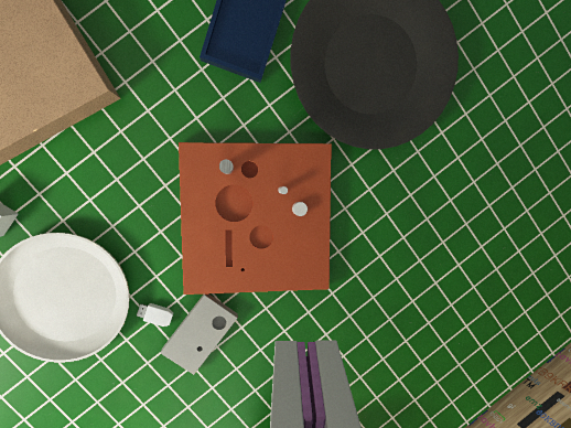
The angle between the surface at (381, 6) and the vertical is 67°.
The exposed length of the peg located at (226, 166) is 6 cm.
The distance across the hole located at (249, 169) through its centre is 2 cm.
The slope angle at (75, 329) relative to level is 0°.
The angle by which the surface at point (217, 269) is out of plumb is 90°.
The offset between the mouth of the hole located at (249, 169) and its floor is 1 cm.
